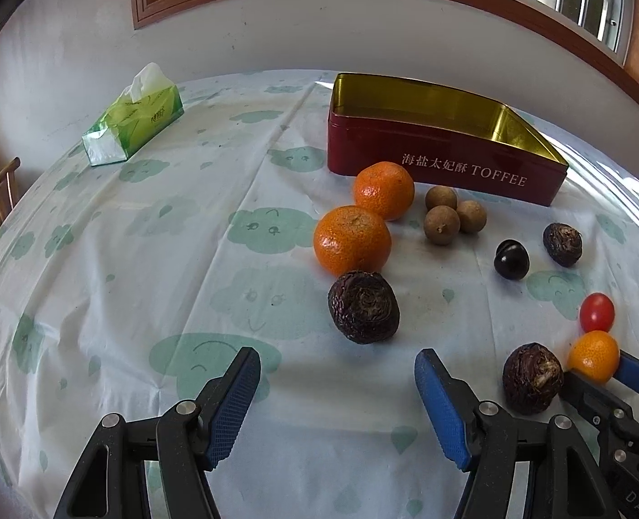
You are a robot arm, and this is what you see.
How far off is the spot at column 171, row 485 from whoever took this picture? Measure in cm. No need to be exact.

roughly 4 centimetres

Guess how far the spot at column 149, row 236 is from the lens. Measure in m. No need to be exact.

roughly 0.18 metres

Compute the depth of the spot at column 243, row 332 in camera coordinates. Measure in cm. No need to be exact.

roughly 13 centimetres

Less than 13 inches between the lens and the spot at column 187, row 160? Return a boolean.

true

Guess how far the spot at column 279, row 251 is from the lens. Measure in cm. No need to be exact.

roughly 17 centimetres

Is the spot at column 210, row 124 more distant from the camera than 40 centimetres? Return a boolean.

false

